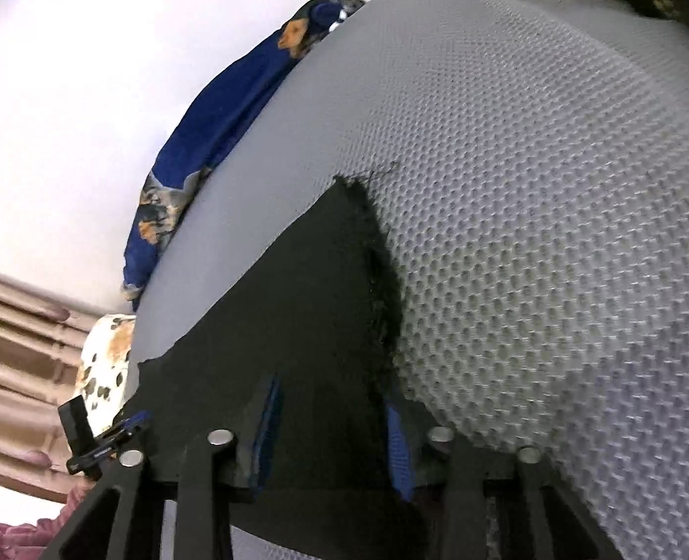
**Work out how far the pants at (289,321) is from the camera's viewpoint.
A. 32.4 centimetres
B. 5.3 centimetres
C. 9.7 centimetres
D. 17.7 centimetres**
D. 17.7 centimetres

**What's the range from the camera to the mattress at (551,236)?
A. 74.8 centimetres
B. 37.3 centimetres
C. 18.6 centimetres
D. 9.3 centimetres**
D. 9.3 centimetres

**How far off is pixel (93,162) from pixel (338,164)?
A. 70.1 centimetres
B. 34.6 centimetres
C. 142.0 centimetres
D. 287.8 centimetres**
A. 70.1 centimetres

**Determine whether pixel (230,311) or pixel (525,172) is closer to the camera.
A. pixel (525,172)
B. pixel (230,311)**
A. pixel (525,172)

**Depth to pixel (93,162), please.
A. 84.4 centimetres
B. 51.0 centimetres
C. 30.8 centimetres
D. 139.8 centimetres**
B. 51.0 centimetres

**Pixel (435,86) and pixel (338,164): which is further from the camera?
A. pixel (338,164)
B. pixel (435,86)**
A. pixel (338,164)

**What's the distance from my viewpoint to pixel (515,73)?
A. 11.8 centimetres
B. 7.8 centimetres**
A. 11.8 centimetres

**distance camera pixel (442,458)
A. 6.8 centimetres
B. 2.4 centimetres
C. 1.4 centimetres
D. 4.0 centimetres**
A. 6.8 centimetres

